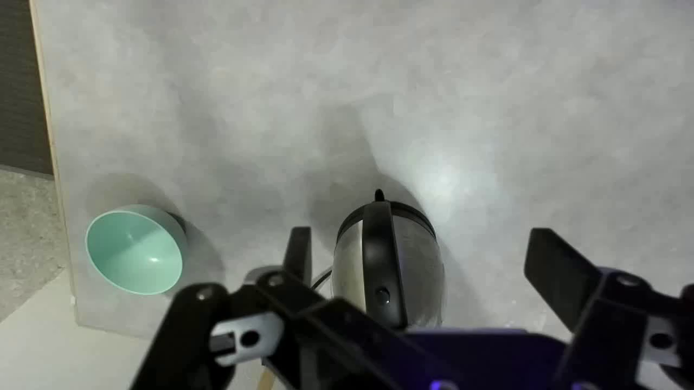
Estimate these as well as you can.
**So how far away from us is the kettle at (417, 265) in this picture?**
roughly 19.1 in

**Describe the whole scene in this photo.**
A black robot gripper is seen from above, over a light gray tabletop. Between its fingers is a silver kettle with a black handle, and a mint-green bowl sits near the left edge of the table. A speckled floor and a dark surface are visible beyond the table's edge.

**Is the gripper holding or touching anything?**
Nothing that can be seen

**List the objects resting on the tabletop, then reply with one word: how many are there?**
Two

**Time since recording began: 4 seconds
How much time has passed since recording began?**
4 seconds have passed since recording began.

